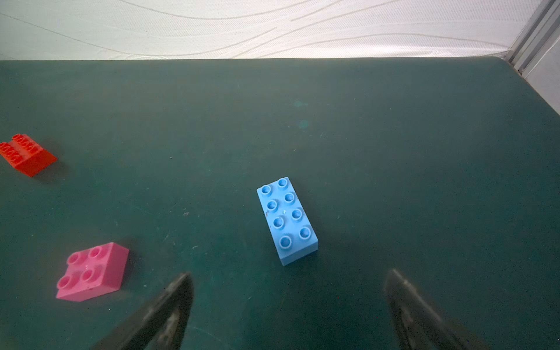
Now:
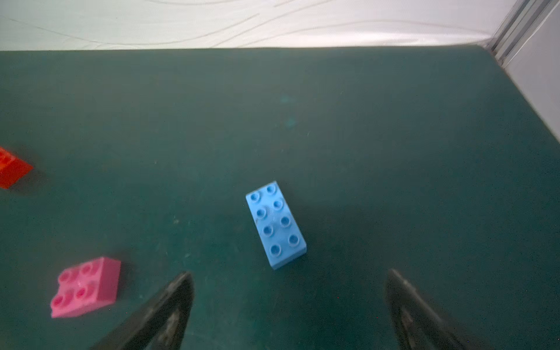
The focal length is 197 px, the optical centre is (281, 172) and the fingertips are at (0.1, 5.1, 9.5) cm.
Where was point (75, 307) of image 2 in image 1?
[80, 289]
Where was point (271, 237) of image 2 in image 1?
[281, 229]
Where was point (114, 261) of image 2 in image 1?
[122, 247]
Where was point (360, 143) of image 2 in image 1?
[372, 145]
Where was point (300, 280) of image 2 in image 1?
[310, 278]
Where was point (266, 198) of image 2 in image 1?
[277, 191]
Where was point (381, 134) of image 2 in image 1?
[393, 138]
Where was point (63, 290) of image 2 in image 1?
[70, 271]
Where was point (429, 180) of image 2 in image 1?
[444, 183]
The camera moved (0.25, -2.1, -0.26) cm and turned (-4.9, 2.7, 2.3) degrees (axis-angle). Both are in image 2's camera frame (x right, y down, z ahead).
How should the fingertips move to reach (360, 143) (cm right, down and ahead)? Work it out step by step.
In image 1: (372, 145)
Lens distortion: small
With the camera's turn undone = (372, 145) rotated by (4.9, -2.7, -2.3) degrees = (361, 125)
Parallax in y = 125 - 143 = -18 px
Pixels from centre = 125 - 172 = -47 px
Depth = (focal length * move down - pixels from centre * move ahead) / parallax = (197 * (-2.1) - (-47) * (-0.26)) / (-18) = (-413.7 - 12.22) / (-18) = -425.92 / (-18) = 23.7 cm
Right of the camera ~ 9.4 cm
Down from the camera ~ -3.3 cm
Offset = (right, down, depth) - fingertips = (9.4, -3.3, 23.7) - (0.1, 5.1, 9.5) = (9.3, -8.4, 14.2) cm
Is that point where the fingertips would close? no
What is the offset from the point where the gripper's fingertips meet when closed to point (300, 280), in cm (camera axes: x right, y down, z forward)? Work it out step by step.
In image 1: (310, 278)
Lens distortion: small
With the camera's turn undone = (310, 278) rotated by (4.9, -2.7, -2.3) degrees = (303, 256)
Parallax in y = 256 - 280 = -24 px
Pixels from centre = 256 - 172 = 84 px
Depth = (focal length * move down - pixels from centre * move ahead) / parallax = (197 * (-2.1) - 84 * (-0.26)) / (-24) = (-413.7 - (-21.84)) / (-24) = -391.86 / (-24) = 16.3 cm
Right of the camera ~ 1.6 cm
Down from the camera ~ 8.4 cm
Offset = (right, down, depth) - fingertips = (1.6, 8.4, 16.3) - (0.1, 5.1, 9.5) = (1.5, 3.3, 6.8) cm
Is that point where the fingertips would close? no
